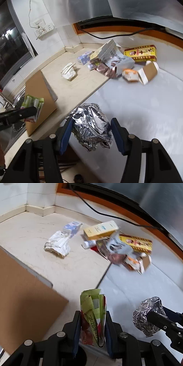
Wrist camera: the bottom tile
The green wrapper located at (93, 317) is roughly 21 millimeters across.
